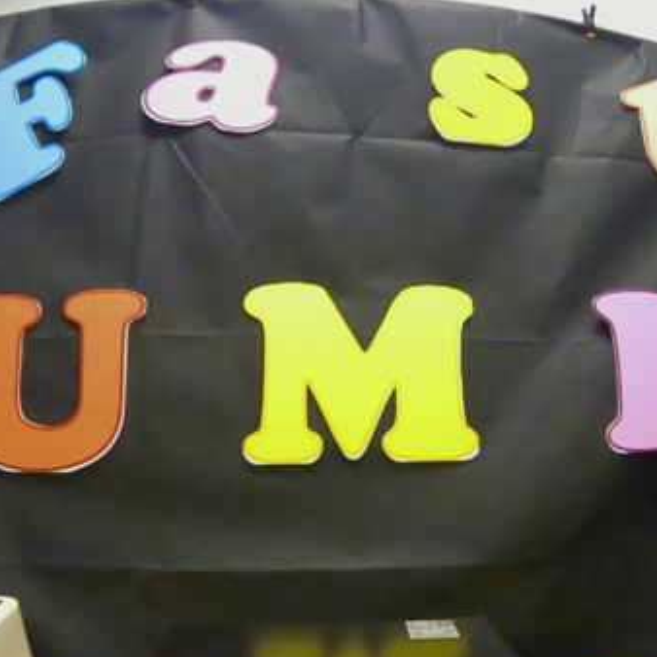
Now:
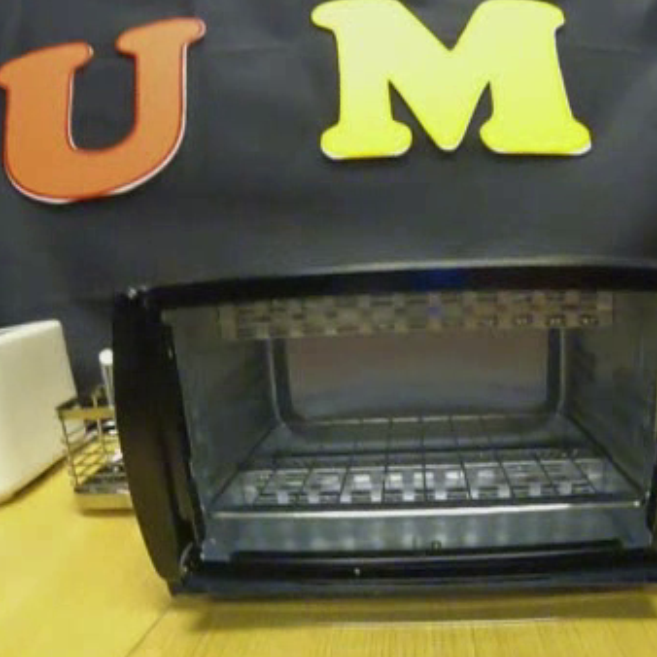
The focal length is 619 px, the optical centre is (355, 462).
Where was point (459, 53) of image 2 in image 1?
[372, 353]
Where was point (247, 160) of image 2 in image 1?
[178, 453]
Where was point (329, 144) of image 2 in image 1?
[250, 450]
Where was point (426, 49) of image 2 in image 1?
[343, 348]
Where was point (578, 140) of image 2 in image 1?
[467, 446]
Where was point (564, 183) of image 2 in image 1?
[452, 486]
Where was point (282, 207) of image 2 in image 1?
[207, 500]
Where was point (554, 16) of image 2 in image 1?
[465, 306]
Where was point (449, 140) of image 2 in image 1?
[355, 450]
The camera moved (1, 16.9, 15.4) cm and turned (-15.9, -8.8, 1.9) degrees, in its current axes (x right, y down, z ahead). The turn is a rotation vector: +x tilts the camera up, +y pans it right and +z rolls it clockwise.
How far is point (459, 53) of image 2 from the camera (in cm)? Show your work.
Same point in image 1: (372, 353)
Lens distortion: too large to triangulate
Estimated depth ≈ 57.7 cm
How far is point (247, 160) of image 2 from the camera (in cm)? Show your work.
Same point in image 1: (178, 453)
Lens distortion: too large to triangulate
Estimated depth ≈ 62.6 cm
